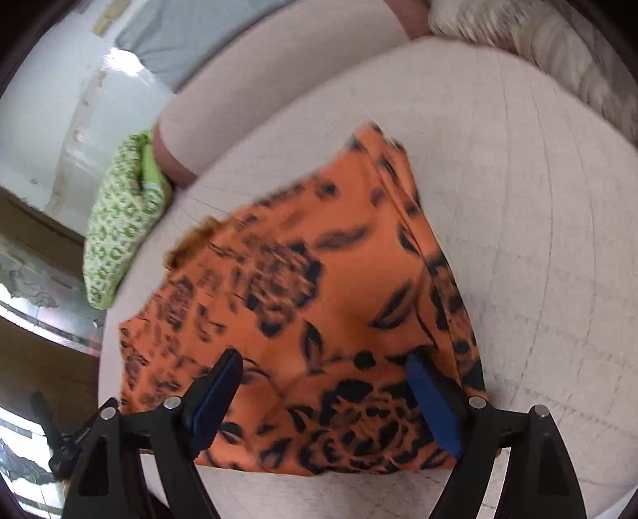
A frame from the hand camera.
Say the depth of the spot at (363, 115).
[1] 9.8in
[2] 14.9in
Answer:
[1]
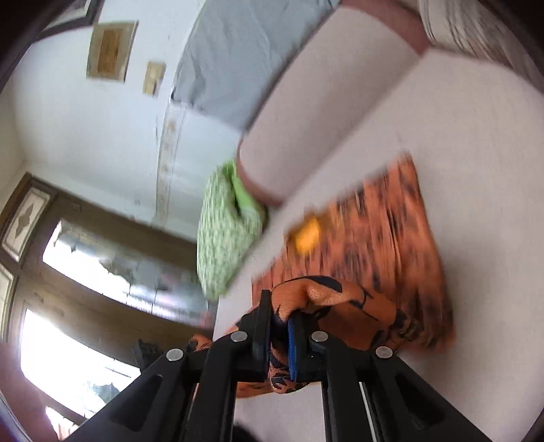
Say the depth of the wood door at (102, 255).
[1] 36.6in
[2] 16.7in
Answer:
[1]
